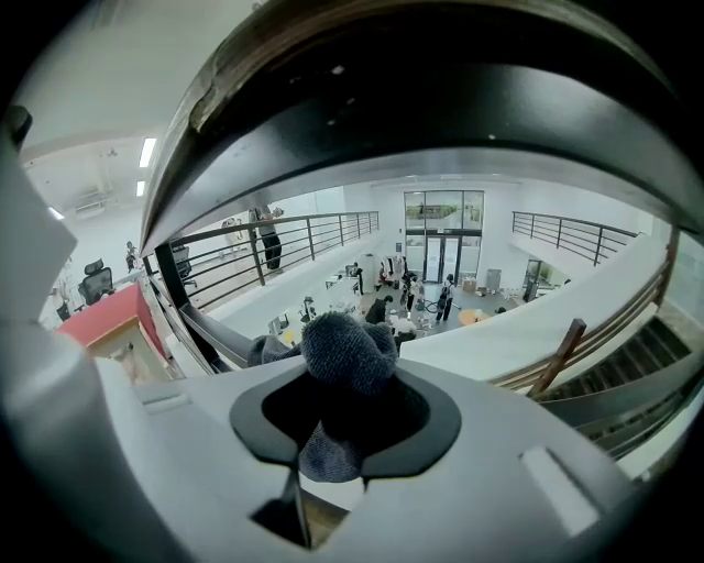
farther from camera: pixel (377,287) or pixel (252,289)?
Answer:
pixel (377,287)
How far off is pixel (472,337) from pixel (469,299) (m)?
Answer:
5.36
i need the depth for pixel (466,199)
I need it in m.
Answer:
5.22
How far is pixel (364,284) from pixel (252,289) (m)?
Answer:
5.68
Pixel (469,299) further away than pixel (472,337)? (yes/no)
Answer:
yes
